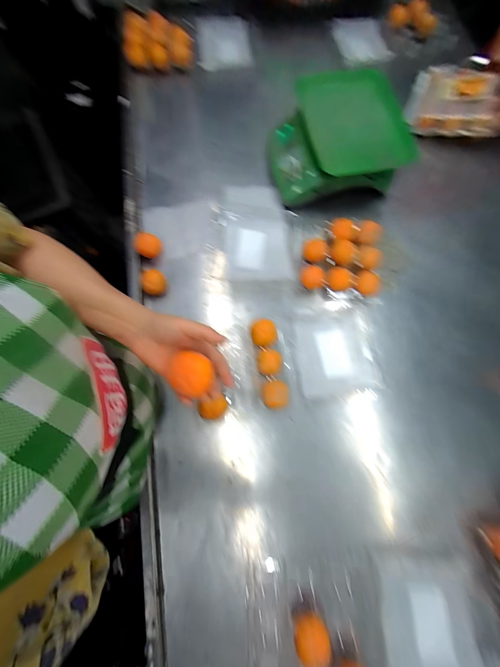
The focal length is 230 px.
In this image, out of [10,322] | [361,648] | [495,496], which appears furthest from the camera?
[495,496]

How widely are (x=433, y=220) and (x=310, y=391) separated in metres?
0.54

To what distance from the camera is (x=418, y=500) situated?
439 millimetres

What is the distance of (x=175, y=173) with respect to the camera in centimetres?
64.3

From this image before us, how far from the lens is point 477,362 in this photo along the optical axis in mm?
508

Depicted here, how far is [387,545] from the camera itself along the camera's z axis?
41.5 cm

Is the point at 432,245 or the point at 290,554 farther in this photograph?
the point at 432,245

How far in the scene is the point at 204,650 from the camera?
0.40 metres

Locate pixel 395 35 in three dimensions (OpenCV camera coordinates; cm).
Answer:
(50.4, -102.9, 80.3)

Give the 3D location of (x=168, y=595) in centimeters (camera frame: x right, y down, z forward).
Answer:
(-14.4, 46.3, 41.1)

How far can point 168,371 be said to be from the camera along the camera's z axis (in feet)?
0.97

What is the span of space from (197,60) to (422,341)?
3.302ft

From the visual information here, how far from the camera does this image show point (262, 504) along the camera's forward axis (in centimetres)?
44.6

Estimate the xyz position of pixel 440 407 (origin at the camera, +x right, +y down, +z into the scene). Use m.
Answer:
(0.398, 0.155, 0.487)

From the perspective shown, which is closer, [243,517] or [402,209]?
[243,517]

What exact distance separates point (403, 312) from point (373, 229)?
20.4 centimetres

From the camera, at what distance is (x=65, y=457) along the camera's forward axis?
188 mm

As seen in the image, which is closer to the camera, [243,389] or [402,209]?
[243,389]

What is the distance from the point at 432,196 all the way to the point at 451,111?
233mm

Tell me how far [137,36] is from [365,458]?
1.29 m

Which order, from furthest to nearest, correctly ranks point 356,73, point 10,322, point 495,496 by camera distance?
point 356,73 > point 495,496 > point 10,322

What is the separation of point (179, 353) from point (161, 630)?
1.536 ft

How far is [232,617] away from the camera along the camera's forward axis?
39.6cm
